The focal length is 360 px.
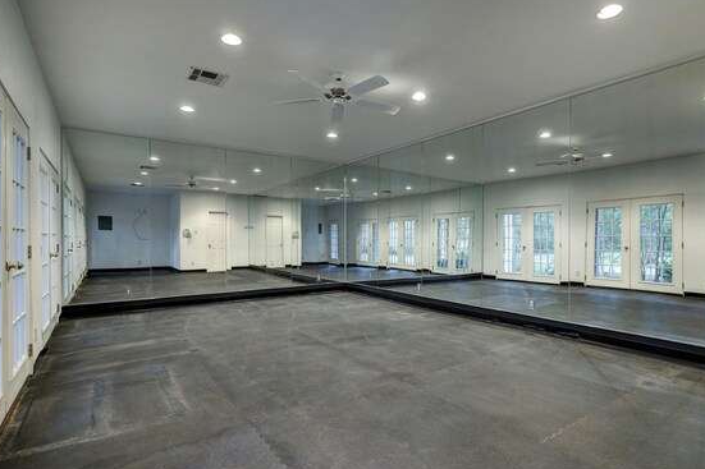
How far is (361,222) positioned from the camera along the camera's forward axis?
1006 centimetres

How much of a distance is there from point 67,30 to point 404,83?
3435mm

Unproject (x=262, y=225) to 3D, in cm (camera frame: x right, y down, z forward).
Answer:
(-237, -23, 984)

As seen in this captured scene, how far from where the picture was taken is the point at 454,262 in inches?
338

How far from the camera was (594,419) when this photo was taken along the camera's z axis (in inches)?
97.8

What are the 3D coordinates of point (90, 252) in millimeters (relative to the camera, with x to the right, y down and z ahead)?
(-6930, 492, 9956)

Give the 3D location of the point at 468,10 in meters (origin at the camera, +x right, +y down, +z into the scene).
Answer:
(0.99, -1.88, 3.07)

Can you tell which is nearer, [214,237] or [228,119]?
[228,119]

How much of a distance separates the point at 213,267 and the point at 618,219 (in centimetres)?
908

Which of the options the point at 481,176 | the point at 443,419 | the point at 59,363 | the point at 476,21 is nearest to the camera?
the point at 443,419

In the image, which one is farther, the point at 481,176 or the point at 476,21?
the point at 481,176

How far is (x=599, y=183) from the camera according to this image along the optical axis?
681 centimetres

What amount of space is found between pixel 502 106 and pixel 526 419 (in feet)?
14.2

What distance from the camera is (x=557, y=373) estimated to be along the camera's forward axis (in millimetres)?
3374

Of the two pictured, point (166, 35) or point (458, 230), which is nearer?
point (166, 35)

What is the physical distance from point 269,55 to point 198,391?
3.34m

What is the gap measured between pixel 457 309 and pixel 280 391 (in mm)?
4026

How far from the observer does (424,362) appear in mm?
3737

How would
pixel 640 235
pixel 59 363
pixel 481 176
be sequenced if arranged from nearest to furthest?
pixel 59 363, pixel 640 235, pixel 481 176

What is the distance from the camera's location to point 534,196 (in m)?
8.17

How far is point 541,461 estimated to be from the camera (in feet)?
6.61

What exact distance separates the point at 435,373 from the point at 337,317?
9.06 ft

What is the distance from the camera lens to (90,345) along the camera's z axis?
4.45 m
